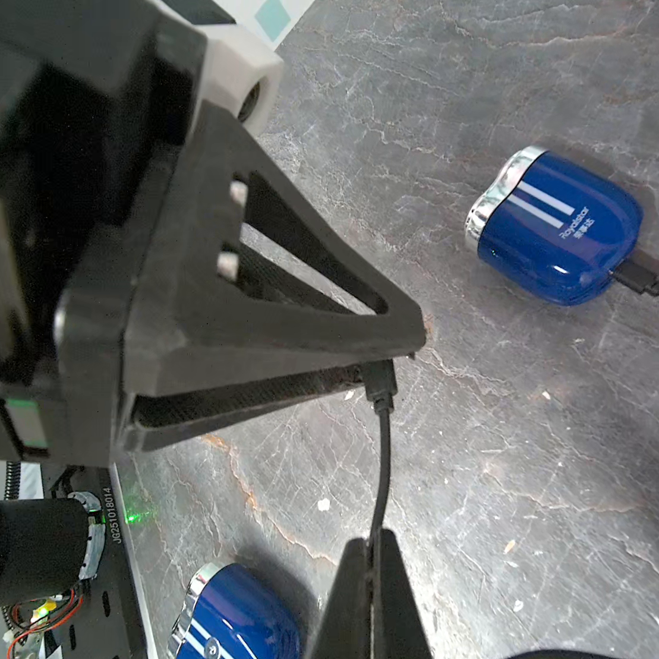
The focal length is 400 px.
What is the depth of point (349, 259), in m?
0.107
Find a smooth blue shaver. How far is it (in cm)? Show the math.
Pixel: (552, 224)
Edges: (492, 184), (615, 266)
Apparent size = sqrt((615 - 492)^2 + (266 - 184)^2) = 148 px
Physical size ≈ 6.4 cm
Depth = focal length * physical size / apparent size = 400 * 6.4 / 148 = 17.3 cm
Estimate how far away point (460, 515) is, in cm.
19.2
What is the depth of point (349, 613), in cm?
7.0
